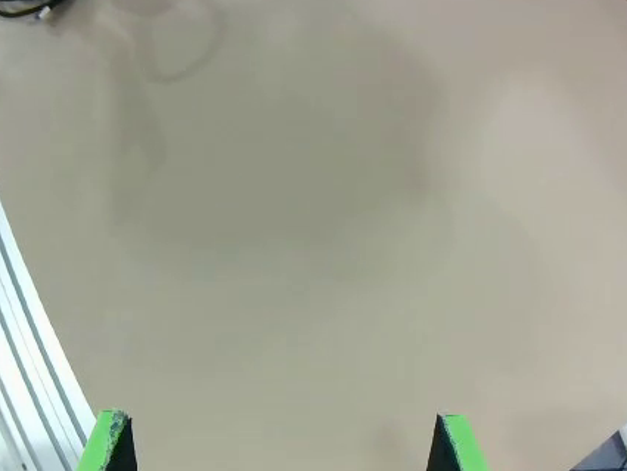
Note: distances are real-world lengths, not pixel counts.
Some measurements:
As the crow flies, point [73, 328] to point [605, 98] is 47 cm.
The depth of point [605, 98] is 41 cm.
From the look of it, point [145, 133] is 38 cm from the camera.
The distance between the lens and point [148, 397] is 33 cm.
The depth at point [413, 117] is 39 cm.
The distance from the camera to point [73, 328] is 34 cm.
The range from the camera to point [359, 436] is 33 cm.
